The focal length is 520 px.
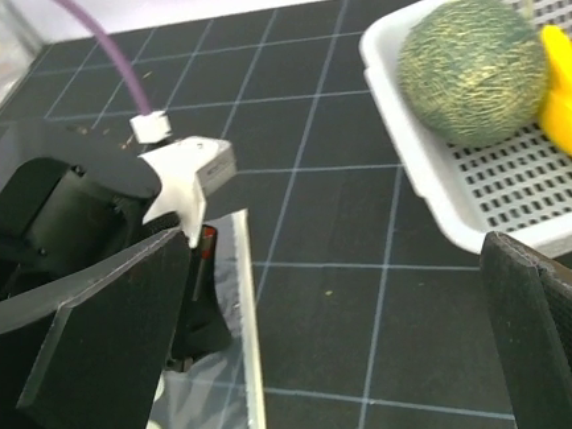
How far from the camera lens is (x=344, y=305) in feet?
1.371

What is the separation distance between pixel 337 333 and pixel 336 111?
0.250 m

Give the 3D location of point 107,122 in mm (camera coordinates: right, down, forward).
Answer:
(-230, -121, 691)

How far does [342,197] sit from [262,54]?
273mm

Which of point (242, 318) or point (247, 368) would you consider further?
point (242, 318)

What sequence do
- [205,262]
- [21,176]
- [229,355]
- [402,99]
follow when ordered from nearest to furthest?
[21,176] → [205,262] → [402,99] → [229,355]

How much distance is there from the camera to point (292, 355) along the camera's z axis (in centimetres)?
41.0

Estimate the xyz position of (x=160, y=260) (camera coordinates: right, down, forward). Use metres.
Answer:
(-0.030, 0.011, 0.131)

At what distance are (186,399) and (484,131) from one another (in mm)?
310

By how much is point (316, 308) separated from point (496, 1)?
277 millimetres

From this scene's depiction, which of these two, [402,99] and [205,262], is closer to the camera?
[205,262]

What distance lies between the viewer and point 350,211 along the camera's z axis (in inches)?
18.41

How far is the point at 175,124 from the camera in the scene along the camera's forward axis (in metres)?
0.637

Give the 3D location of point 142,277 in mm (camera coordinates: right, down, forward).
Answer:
(-32, 14, 121)

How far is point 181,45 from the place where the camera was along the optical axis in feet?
2.432

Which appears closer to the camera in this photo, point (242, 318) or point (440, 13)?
point (440, 13)

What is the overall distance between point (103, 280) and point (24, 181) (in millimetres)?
148

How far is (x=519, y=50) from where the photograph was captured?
1.135 ft

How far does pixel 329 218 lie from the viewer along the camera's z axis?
47.2cm

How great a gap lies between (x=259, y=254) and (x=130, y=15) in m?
0.538

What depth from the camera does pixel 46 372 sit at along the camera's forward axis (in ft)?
0.284

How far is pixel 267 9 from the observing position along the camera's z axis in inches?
28.31

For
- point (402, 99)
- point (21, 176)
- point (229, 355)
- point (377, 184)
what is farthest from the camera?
point (377, 184)
